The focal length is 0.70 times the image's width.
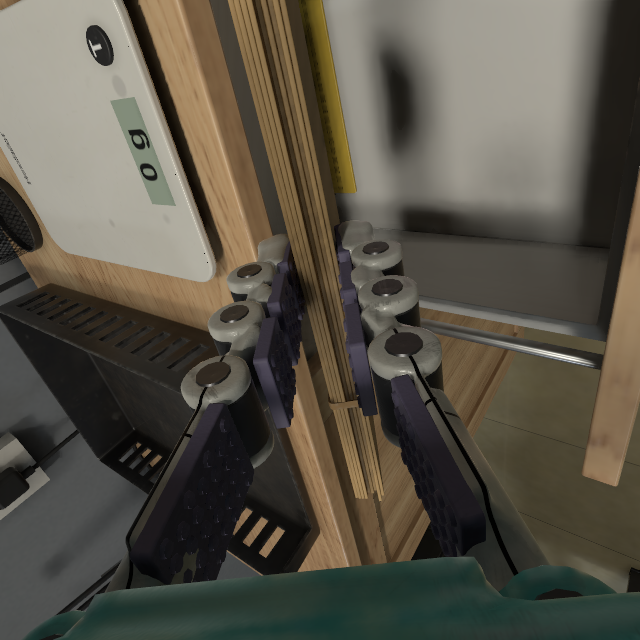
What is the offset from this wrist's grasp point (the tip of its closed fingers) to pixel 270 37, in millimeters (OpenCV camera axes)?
(-12, -55, -39)

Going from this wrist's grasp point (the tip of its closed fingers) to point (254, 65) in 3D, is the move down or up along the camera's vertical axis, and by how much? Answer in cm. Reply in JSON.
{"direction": "up", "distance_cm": 4.9}

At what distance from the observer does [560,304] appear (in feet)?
1.07

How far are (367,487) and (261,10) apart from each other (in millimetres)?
181

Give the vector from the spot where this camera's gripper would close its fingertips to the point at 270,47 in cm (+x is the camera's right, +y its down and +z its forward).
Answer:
(-1.2, -5.4, -3.7)

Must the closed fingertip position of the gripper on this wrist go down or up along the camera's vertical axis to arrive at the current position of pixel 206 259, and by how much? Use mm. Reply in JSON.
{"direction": "up", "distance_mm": 25}

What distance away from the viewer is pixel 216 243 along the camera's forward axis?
11.81 inches

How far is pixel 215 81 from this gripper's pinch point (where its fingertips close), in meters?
0.15

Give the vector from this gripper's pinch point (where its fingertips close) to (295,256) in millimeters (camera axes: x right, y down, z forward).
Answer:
(-8, -7, -9)

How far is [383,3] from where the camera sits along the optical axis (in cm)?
37.0

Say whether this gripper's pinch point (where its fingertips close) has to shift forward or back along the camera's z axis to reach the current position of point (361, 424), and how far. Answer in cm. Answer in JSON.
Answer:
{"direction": "forward", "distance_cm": 3.3}

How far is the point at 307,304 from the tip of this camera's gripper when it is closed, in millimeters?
9

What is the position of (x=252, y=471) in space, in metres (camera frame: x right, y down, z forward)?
(-0.015, 0.034, 0.101)

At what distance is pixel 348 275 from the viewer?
12.5 cm

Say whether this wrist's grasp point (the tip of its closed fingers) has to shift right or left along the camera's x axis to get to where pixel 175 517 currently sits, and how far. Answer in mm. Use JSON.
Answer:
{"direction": "left", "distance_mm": 23}

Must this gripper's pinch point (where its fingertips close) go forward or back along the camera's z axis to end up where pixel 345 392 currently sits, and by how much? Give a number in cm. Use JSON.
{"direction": "forward", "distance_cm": 2.4}

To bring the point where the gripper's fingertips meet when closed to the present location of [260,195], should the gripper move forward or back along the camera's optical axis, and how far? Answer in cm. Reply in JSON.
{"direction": "forward", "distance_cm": 12.9}

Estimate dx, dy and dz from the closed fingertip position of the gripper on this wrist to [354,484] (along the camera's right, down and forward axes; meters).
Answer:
(0.015, 0.085, 0.051)
